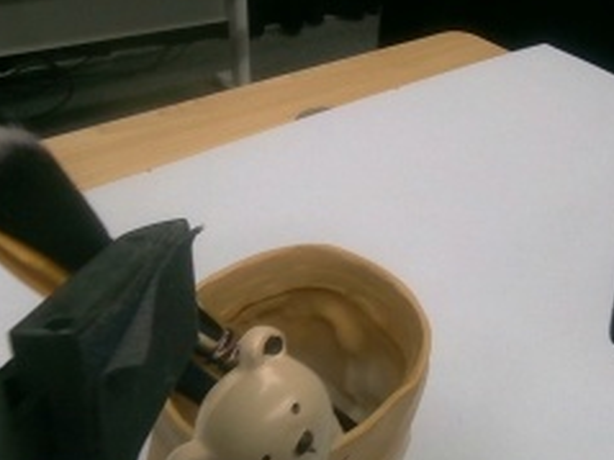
Input: Tell me the depth offset from point <258, 268> to point <78, 68>. Reply in plain English.
Output: Point <78, 68> sits 1780 mm further back.
Input: Of point <399, 317> and point <91, 407>, which sits deeper in the scene? Reply in plain English.
Output: point <399, 317>
Input: Let me know how far beyond point <527, 312> point <124, 60> sits along the viewing direction. Reply in plain English.
Output: Depth difference is 1748 mm.
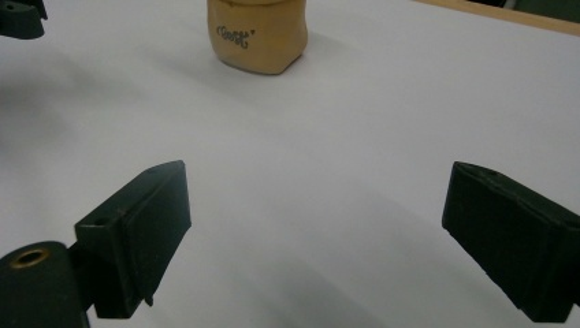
Input: Tell me the depth offset from point <282, 271> to point <549, 34>. Reply in plain English.
Output: Point <549, 34> sits 145 mm further back.
Input: Of point <103, 105> and point <576, 130>, which sits deeper in the scene? Reply in plain English.
Output: point <103, 105>
Input: Let me know how far beyond point <508, 190> point <245, 190> sits along the viewing direction. Reply in plain English.
Output: Depth difference is 99 mm.
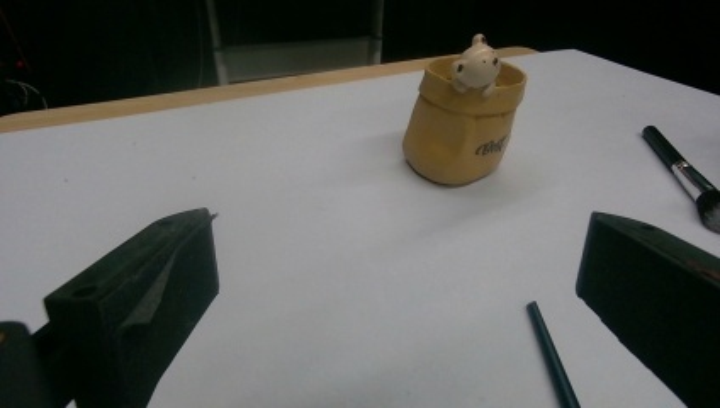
Input: Of point <489, 68> and point <255, 153>, which sits deeper in the scene? Reply in plain English.
Output: point <255, 153>
Input: Let me know how far beyond point <513, 96> point <527, 121> sits along the viewing direction. Reply in plain English.
Output: Depth difference is 134 mm.
